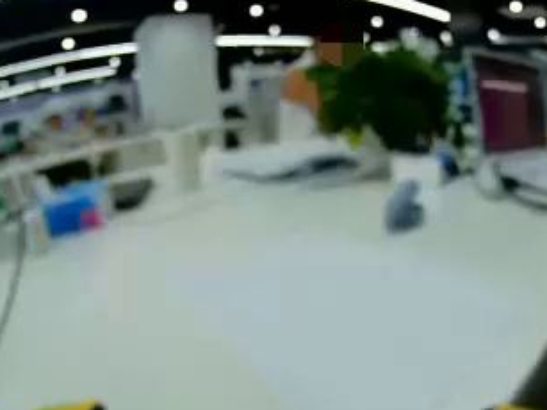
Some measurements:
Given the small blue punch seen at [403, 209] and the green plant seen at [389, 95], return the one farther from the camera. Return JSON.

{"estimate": "green plant"}

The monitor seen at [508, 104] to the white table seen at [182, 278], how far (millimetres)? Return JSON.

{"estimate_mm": 753}

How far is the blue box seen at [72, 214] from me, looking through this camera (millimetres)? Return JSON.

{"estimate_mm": 567}

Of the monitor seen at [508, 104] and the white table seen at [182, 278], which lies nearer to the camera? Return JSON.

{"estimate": "white table"}

